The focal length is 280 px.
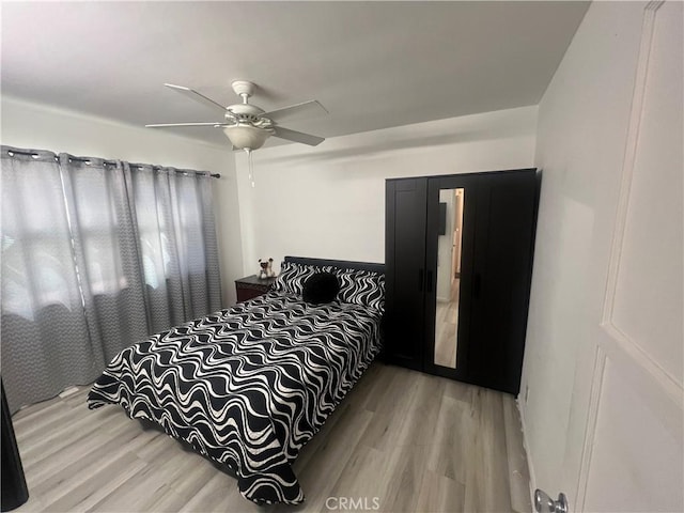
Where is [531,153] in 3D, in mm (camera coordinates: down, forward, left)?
(-897, 2420, -1650)

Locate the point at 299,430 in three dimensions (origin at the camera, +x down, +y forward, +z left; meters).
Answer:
(0.97, 1.56, 0.24)

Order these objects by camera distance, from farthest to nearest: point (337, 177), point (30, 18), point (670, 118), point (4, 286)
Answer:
point (337, 177)
point (4, 286)
point (30, 18)
point (670, 118)

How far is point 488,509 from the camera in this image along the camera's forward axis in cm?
144

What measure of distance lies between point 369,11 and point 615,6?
0.86m

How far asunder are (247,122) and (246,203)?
2495 millimetres

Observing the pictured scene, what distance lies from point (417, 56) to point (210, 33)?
1085 millimetres

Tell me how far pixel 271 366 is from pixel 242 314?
1.04m

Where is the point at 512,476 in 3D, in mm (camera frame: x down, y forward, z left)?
(1271, 1610, -987)

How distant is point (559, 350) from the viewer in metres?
1.27

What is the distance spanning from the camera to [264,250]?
403 cm

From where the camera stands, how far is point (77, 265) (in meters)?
2.43

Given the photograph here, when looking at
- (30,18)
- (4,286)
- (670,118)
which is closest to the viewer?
(670,118)

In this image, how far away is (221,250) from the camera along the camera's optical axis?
152 inches

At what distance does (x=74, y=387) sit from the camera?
249 cm

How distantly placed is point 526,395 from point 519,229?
3.87ft

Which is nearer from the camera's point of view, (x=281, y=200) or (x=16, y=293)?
(x=16, y=293)

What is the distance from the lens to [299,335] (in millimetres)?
2168

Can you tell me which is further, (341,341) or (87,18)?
(341,341)

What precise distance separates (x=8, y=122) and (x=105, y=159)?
0.59 m

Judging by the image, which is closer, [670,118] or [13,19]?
[670,118]

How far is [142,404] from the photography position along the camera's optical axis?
1.84 m

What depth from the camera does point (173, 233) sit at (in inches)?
123
